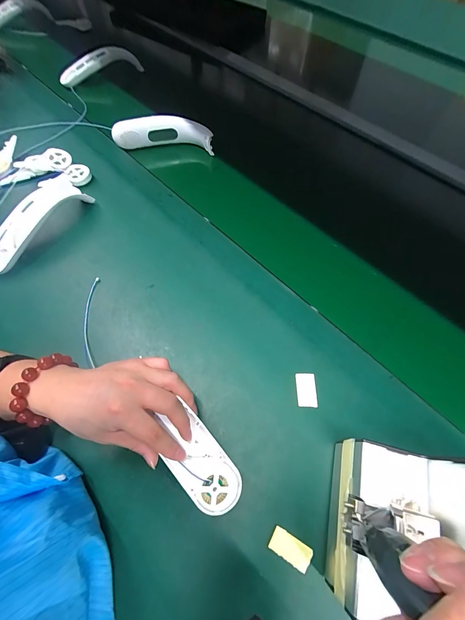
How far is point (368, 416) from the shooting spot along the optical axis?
12.95 inches

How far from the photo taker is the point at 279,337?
39.0 cm

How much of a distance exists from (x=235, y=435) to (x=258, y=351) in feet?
0.365

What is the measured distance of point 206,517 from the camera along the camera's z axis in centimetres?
30.2

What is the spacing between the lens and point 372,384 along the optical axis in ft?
1.152

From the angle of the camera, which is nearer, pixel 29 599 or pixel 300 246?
pixel 29 599

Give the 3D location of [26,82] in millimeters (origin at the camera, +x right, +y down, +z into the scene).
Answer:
(-534, -590, 720)

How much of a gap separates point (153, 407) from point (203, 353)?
0.395ft

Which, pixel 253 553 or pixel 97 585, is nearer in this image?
pixel 97 585

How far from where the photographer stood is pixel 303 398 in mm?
345

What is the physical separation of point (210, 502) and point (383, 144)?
754 mm

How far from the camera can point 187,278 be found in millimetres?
440

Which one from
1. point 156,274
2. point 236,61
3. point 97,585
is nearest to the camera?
point 97,585

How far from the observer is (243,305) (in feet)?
1.341

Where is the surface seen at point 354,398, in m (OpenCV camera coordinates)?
(0.150, 0.109, 0.342)

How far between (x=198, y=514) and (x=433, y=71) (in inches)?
43.14

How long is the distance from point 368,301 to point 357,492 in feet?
1.034

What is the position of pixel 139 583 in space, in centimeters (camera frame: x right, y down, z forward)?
(-9.2, 27.2, 27.5)

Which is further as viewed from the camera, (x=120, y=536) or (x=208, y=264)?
(x=208, y=264)

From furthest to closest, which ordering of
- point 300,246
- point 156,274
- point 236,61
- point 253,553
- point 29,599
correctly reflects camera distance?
point 236,61, point 300,246, point 156,274, point 253,553, point 29,599

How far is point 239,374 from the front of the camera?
14.47 inches

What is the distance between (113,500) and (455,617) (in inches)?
12.31

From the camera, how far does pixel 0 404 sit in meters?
0.286
